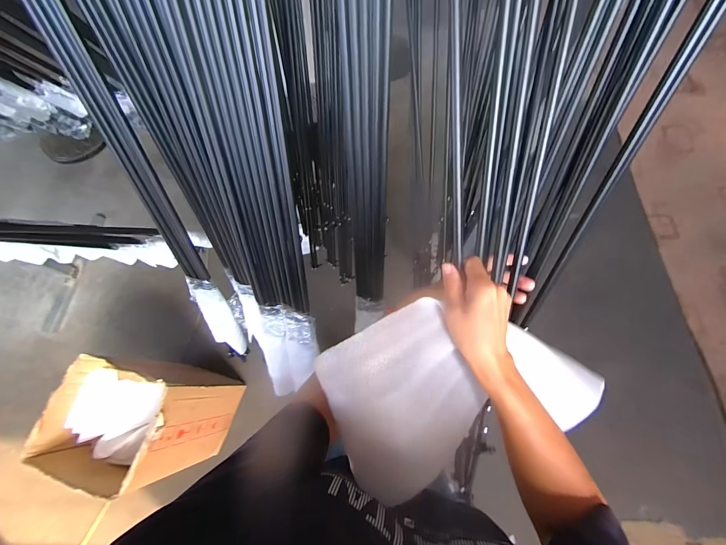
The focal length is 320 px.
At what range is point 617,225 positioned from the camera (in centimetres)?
141.9

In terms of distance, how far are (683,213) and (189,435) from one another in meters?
2.27

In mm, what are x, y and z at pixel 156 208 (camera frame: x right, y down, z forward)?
(-322, -100, 507)

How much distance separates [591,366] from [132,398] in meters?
1.69

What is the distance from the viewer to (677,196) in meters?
1.60

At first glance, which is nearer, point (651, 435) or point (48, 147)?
point (651, 435)

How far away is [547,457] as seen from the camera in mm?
319

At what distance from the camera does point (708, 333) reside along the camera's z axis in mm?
1310

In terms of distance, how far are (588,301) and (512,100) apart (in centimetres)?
120.4

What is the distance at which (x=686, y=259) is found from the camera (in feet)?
4.71

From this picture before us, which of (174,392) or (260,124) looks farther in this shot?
(174,392)

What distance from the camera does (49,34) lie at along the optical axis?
0.34 meters

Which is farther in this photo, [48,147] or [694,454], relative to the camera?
[48,147]

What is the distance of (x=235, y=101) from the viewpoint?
0.53m

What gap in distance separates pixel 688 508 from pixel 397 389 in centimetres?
151.6

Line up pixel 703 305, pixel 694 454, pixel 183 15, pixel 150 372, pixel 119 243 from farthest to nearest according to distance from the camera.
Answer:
pixel 703 305, pixel 694 454, pixel 150 372, pixel 119 243, pixel 183 15

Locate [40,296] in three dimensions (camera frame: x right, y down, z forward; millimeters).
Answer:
(-1448, 108, 1460)

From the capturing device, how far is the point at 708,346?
129.8 cm

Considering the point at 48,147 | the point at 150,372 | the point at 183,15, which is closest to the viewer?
the point at 183,15

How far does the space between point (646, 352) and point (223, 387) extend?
1.67 m

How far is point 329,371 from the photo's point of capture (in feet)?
1.08

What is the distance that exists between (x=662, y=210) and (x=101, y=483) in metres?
2.49

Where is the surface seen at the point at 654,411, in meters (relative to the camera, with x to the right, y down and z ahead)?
(1.111, 0.532, 1.238)
